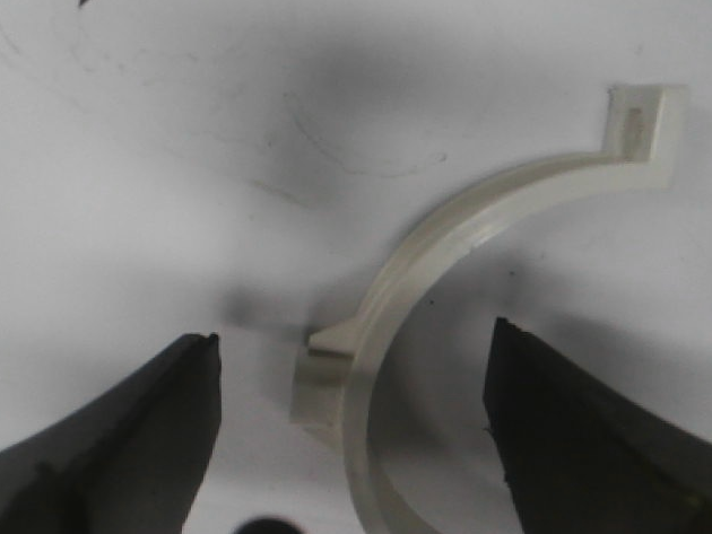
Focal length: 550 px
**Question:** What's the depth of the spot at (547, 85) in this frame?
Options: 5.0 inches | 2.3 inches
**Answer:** 5.0 inches

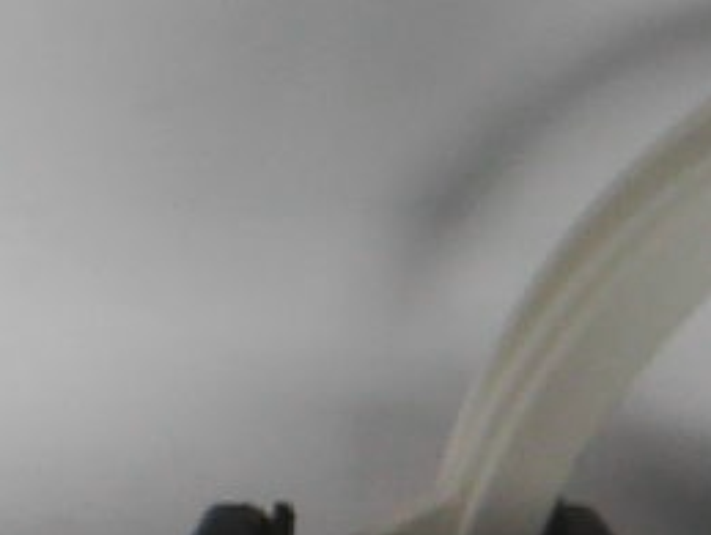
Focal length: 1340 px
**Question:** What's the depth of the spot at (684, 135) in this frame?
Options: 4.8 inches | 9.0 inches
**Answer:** 4.8 inches

